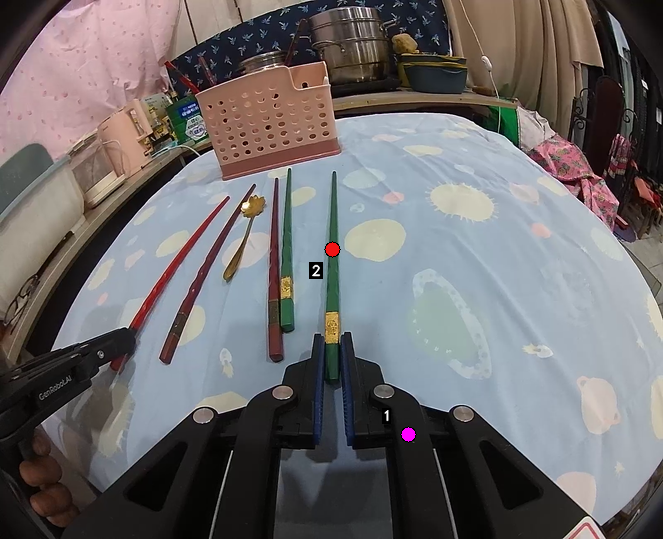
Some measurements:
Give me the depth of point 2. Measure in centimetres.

About 17.9 centimetres

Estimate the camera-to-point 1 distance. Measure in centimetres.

About 5.7 centimetres

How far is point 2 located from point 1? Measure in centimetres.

About 13.8 centimetres

